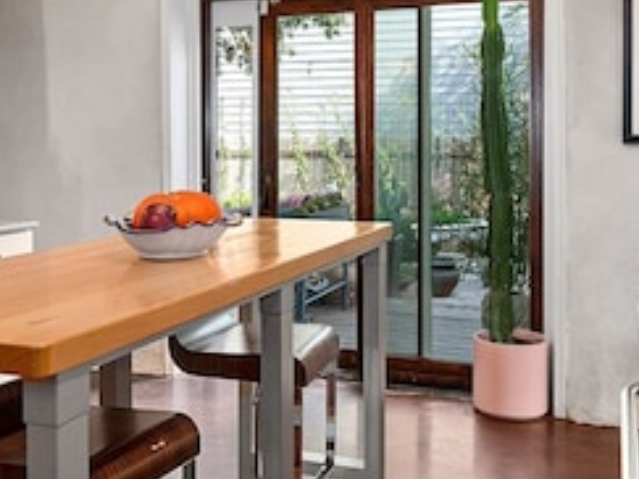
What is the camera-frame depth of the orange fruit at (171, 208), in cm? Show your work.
Edges: (130, 219), (222, 208)
True span parallel to the image plane ~ 19.1 cm
Span in pixels = sqrt((222 - 130)**2 + (219 - 208)**2) = 93 px
Focal length ~ 910 px
Distance from the camera = focal length * true span / span in pixels = 910 * 19.1 / 93 = 186.9 cm
